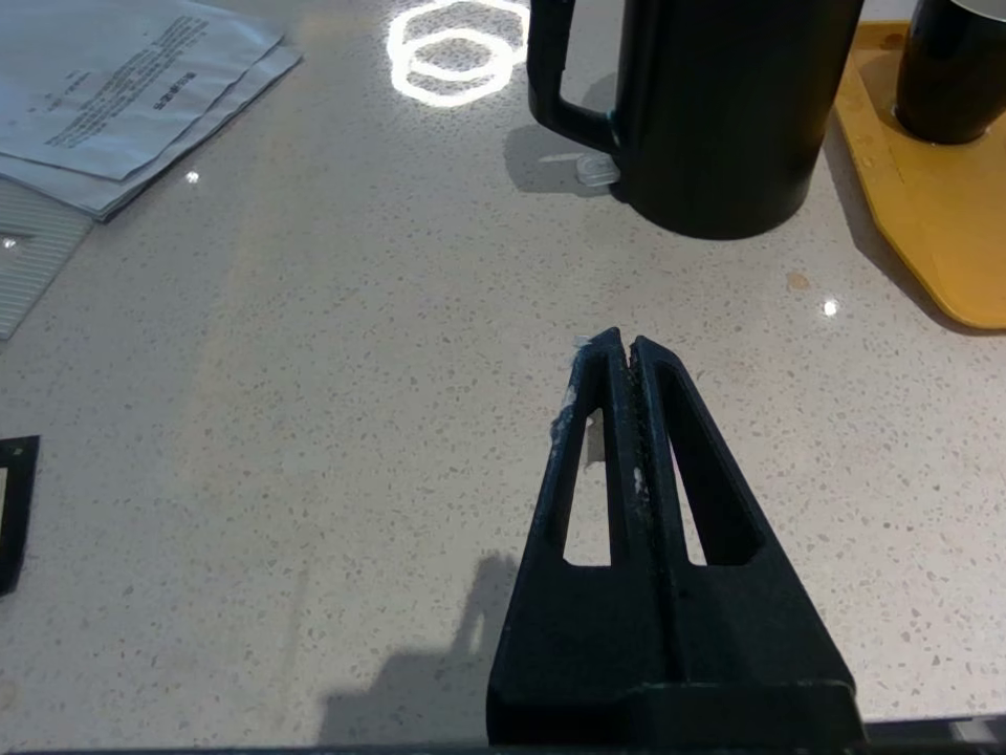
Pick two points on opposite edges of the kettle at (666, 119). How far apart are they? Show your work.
Physical size ≈ 16.5 cm
Endpoints: (537, 119), (826, 119)
Size in pixels = 826 - 537 = 289 px
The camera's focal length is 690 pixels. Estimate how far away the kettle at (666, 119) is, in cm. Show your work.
Distance from the camera = focal length * physical size / size in pixels = 690 * 16.5 / 289 = 39.4 cm
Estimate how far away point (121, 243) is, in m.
0.428
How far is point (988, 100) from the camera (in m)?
0.436
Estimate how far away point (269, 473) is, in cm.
34.7
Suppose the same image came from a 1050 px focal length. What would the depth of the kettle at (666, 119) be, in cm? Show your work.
Distance from the camera = focal length * physical size / size in pixels = 1050 * 16.5 / 289 = 59.9 cm
